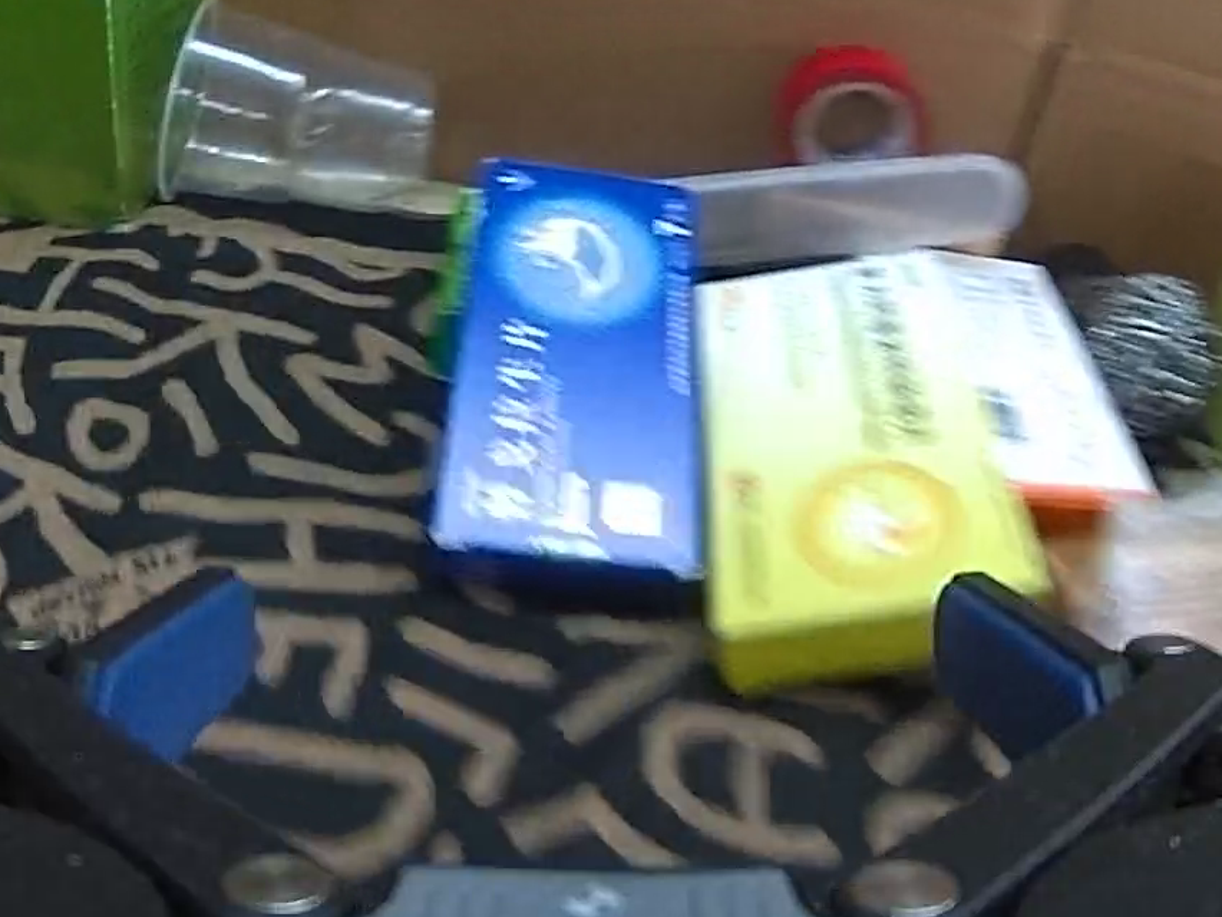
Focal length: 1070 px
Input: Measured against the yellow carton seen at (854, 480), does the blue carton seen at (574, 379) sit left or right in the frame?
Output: Left.
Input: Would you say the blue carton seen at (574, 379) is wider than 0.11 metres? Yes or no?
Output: No.
